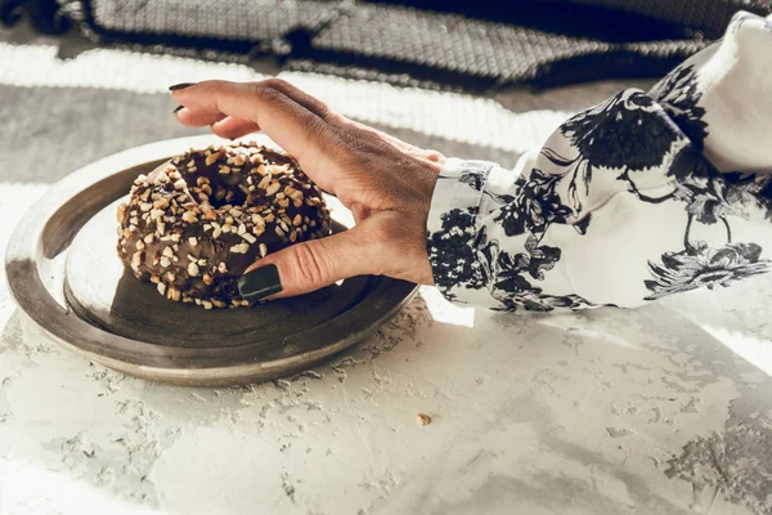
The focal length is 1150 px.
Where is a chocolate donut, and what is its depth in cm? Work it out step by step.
Position in the image: (216, 220)
Edge pixels: (119, 254), (314, 184)
Size in pixels = √((314 - 119)² + (254 - 184)²) = 207 px
Actual size ≈ 8.6 cm
Distance = focal length · actual size / size in pixels = 1150 · 8.6 / 207 = 47.8 cm
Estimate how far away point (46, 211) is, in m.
0.502
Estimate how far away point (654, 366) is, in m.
0.483
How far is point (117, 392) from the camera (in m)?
0.459
